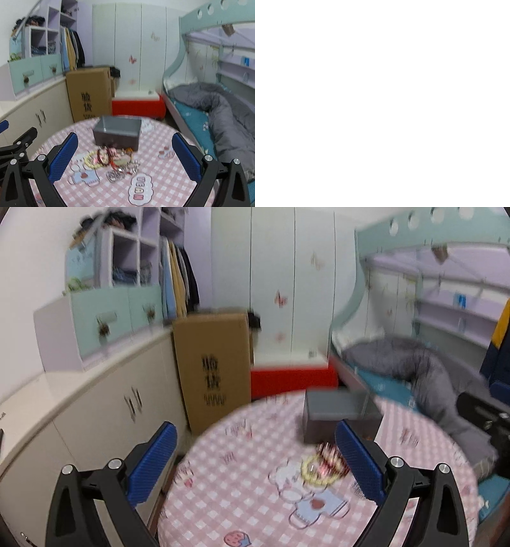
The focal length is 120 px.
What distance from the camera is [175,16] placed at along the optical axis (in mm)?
1344

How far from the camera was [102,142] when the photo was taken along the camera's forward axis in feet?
1.157

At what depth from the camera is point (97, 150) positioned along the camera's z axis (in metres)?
0.345

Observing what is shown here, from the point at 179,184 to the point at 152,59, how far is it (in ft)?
5.613

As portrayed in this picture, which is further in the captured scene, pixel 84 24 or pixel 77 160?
pixel 84 24

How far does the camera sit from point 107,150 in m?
0.347

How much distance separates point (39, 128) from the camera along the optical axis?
0.716m

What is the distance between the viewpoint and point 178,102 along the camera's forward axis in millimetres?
1329

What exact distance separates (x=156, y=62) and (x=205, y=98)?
3.069 feet

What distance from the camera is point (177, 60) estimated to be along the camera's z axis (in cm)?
163.9

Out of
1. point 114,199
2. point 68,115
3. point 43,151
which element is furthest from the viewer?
point 68,115

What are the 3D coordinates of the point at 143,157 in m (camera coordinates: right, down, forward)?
(0.047, 0.161, 0.320)

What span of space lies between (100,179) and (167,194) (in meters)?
0.172

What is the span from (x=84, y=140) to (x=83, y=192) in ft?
0.655

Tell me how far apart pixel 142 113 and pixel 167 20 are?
1.499 metres

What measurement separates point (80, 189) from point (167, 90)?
159.7 centimetres

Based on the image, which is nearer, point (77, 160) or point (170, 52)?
point (77, 160)

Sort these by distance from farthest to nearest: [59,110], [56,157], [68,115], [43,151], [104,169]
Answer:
[68,115] → [59,110] → [43,151] → [104,169] → [56,157]

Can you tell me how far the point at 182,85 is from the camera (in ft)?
5.048

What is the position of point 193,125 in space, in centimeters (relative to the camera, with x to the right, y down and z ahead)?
(57.8, 19.8, 90.1)

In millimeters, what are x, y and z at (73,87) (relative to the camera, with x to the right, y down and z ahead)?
(-572, -172, 1129)

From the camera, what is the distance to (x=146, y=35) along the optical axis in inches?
59.56

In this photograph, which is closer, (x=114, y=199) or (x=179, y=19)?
(x=114, y=199)
